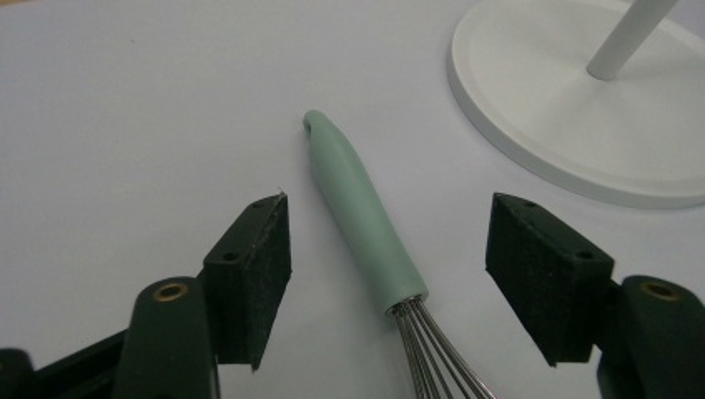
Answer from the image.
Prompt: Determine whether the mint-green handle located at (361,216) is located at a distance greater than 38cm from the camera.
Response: nope

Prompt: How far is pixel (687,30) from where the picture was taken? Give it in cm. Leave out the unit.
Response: 28.1

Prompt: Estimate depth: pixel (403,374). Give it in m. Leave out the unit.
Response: 0.150

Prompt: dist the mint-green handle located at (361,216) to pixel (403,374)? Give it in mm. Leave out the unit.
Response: 69

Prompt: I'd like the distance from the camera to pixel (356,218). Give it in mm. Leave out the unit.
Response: 163

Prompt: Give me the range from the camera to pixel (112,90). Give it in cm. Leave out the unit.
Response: 22.8

